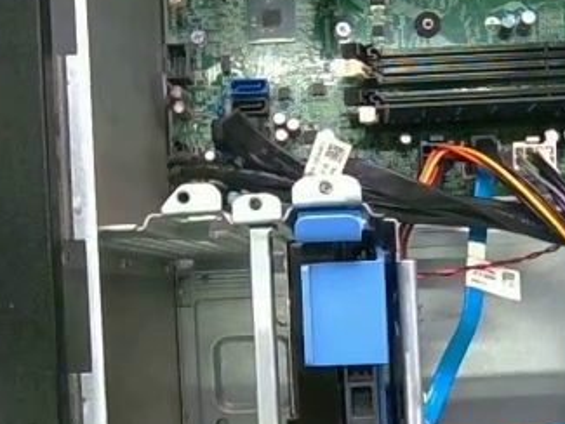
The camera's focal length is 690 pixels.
Work out whether the disk at (341, 318) or the spot at pixel (534, 63) is the more distant one.
The spot at pixel (534, 63)
Can you tell how far the spot at pixel (506, 358) is from the camera?
Approx. 12.5 inches
What depth would a depth sensor at the camera report for the spot at pixel (346, 367)?
Approx. 6.9 inches
Next: the spot at pixel (463, 419) or the spot at pixel (49, 327), which is closer to the camera?
The spot at pixel (49, 327)
If I'm looking through this camera, how far away is the spot at pixel (239, 32)?
Approx. 13.0 inches
Report the depth value at the spot at pixel (459, 124).
Approx. 12.1 inches
Quick check: how far is the spot at pixel (463, 419) from the disk at (341, 318)?
Approx. 6.9 inches
